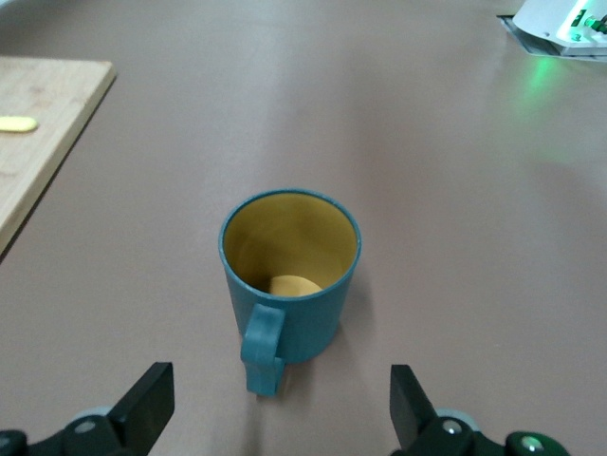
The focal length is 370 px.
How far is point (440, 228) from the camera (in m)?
0.353
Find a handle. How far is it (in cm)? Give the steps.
Position in the image: (264, 366)
Endpoints: (241, 349), (276, 350)
Size in pixels = sqrt((276 - 241)**2 + (350 - 349)**2) = 35 px
Physical size ~ 1.8 cm
Distance from the camera = focal length * physical size / size in pixels = 370 * 1.8 / 35 = 19.0 cm
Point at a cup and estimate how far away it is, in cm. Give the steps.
Position in the image: (289, 241)
Endpoints: (278, 189), (313, 356)
Size in pixels = sqrt((313 - 278)**2 + (356 - 189)**2) = 171 px
Physical size ~ 11.5 cm
Distance from the camera = focal length * physical size / size in pixels = 370 * 11.5 / 171 = 24.9 cm
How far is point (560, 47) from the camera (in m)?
0.662
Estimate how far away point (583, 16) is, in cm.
62.9
